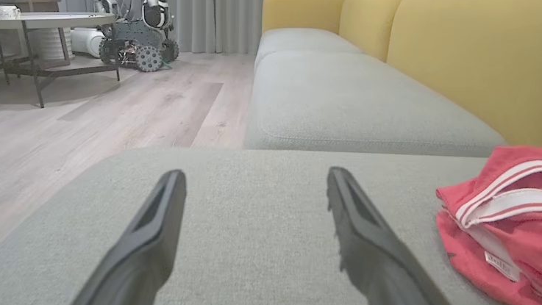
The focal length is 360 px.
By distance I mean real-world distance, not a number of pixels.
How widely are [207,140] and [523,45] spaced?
1.14m

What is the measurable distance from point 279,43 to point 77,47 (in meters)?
2.31

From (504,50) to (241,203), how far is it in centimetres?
80.1

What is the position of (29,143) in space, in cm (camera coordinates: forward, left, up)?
(145.2, 101.5, 3.7)

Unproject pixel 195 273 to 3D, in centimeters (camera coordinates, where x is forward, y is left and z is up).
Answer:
(31.1, 6.6, -10.5)

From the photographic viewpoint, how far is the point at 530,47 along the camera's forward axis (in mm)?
782

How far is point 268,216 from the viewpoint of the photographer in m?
0.39

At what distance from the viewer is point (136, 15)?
324.9 cm

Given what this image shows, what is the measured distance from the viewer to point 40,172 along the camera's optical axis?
48.76 inches

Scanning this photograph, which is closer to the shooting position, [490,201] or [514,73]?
[490,201]

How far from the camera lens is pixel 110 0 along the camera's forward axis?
10.790ft

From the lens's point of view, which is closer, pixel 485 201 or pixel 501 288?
pixel 501 288

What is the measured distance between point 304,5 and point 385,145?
7.831 ft

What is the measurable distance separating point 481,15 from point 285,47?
1002mm

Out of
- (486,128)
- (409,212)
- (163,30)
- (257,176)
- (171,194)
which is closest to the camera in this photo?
(171,194)

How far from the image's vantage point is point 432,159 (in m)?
0.56

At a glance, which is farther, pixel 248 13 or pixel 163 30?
pixel 248 13

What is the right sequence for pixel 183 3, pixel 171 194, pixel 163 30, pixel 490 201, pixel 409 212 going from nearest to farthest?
1. pixel 171 194
2. pixel 490 201
3. pixel 409 212
4. pixel 163 30
5. pixel 183 3

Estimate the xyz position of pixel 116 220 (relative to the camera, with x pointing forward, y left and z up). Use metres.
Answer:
(0.381, 0.167, -0.073)

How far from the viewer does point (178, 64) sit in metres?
3.13

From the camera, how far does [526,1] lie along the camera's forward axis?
0.83 m

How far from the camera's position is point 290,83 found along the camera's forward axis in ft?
3.41

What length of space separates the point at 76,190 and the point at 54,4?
301.5 cm
